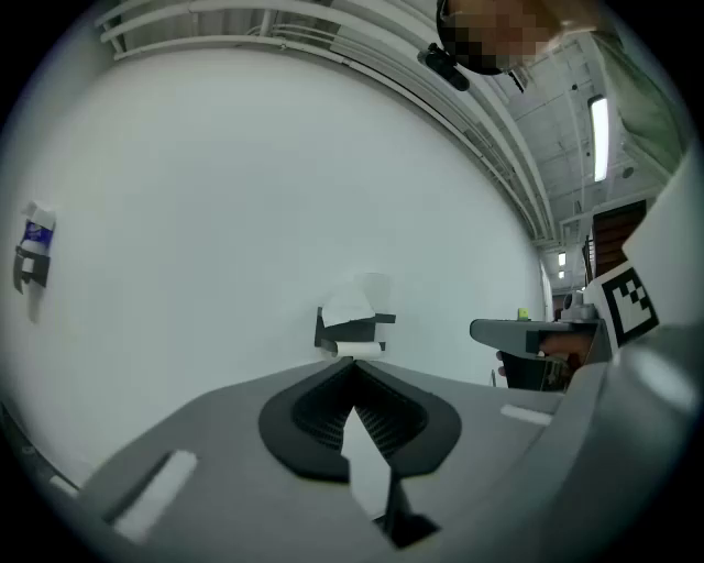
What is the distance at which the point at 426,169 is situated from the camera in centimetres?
69.3

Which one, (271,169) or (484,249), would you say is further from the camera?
(484,249)

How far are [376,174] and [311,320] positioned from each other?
55.9cm

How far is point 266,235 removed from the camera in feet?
1.240

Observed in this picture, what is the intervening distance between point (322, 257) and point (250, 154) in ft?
1.282

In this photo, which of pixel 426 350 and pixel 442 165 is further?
pixel 442 165

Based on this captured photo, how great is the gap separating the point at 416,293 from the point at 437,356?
268 mm

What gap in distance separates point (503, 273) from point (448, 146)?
94.0cm

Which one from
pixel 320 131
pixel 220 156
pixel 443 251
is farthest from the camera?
pixel 443 251

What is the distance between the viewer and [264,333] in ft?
1.149

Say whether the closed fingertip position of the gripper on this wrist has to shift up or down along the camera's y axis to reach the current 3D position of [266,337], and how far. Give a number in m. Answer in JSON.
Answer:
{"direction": "down", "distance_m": 0.078}

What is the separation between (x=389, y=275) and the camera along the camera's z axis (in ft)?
1.700

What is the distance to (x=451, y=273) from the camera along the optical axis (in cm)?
64.3

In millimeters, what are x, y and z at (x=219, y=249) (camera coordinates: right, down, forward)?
(-315, -75, 326)

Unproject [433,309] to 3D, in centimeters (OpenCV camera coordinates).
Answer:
(30.0, 10.7, 57.7)

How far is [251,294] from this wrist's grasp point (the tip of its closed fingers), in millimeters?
342

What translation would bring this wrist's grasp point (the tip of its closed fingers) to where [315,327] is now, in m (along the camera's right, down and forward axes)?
(-0.103, 0.063, 0.293)

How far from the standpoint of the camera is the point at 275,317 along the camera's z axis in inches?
14.40

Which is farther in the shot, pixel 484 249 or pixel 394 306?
pixel 484 249

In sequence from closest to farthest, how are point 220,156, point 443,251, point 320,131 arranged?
point 220,156 < point 320,131 < point 443,251

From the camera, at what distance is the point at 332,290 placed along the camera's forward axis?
17.07 inches

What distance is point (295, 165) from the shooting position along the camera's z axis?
431mm

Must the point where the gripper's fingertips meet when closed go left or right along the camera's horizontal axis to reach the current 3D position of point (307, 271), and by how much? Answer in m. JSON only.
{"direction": "left", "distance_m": 0.124}

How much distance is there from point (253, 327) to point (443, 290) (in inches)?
25.60

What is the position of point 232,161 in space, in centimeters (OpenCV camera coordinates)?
(-34.5, -34.4, 35.2)

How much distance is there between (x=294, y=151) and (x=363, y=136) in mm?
331

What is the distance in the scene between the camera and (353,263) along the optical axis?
47.1 cm
